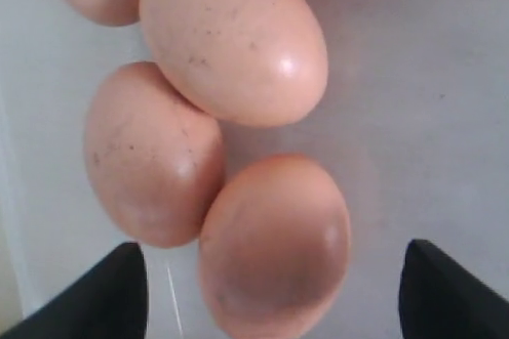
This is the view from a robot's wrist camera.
1. lateral offset of the neighbour at (151, 154) from the gripper fingers? Measure in inches. Leave out the unit. Positive means right.
-1.3
2. If I wanted my jaws lined up with the box at (480, 122), how far would I slide sideways? Measure in inches. Leave out the unit. Count right as positive.
2.4
3. I want to know how far the box at (480, 122) is from the camera. Measure in inches. Leave out the unit.
5.8
4. find the forward offset of the neighbour at (151, 154) from the fingertips along the approach axis
Measure in inches. Leave out the unit.
1.2
